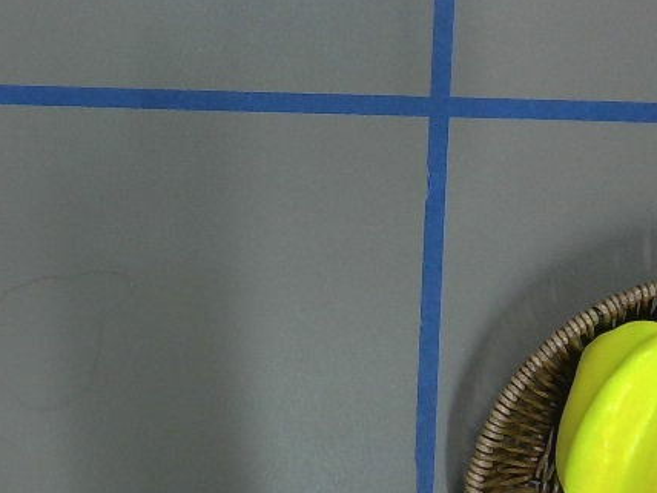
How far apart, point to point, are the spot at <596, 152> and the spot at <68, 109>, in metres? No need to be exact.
around 0.27 metres

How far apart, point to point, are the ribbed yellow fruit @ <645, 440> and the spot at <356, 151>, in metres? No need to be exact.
around 0.18 metres

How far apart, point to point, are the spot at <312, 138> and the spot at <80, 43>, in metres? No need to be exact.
around 0.13 metres

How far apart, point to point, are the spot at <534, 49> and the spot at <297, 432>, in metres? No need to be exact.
around 0.23 metres

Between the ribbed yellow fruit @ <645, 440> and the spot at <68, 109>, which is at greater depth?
the spot at <68, 109>

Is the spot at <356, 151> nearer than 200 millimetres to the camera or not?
no

